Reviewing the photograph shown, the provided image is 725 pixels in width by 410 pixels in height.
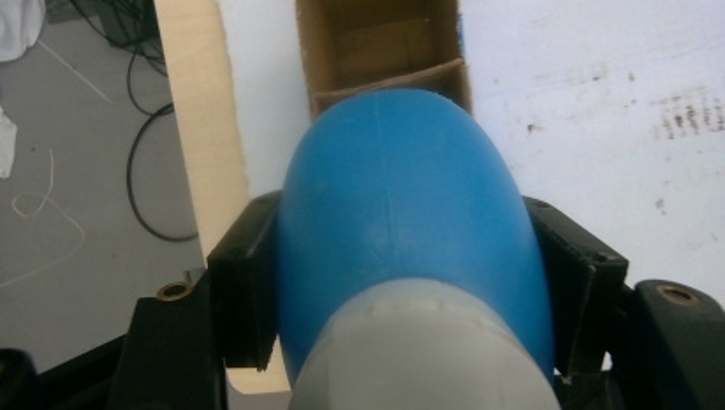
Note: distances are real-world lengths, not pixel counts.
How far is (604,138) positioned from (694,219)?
4.55 inches

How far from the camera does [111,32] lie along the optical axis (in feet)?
3.63

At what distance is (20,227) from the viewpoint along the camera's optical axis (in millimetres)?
1192

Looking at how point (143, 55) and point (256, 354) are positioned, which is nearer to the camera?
point (256, 354)

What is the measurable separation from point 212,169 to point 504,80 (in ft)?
1.09

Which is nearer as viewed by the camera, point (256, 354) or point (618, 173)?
point (256, 354)

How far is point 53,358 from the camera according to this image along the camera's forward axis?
121.5 cm

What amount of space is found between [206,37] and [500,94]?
1.073 feet

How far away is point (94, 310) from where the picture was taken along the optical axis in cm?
118.1

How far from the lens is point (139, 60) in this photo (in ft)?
3.62

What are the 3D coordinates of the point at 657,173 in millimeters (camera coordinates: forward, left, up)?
(371, -286, 31)

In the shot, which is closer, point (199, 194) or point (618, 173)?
point (618, 173)

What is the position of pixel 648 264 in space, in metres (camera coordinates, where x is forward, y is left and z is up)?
(0.378, -0.284, -0.059)

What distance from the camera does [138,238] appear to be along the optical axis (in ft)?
3.75

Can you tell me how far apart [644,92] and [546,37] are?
4.21 inches

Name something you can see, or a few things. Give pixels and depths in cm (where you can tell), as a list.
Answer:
- box (382, 37): 38.5 cm
- bottle (400, 206)

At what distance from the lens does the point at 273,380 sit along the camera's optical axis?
0.44 meters

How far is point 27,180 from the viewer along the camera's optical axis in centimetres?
117.6
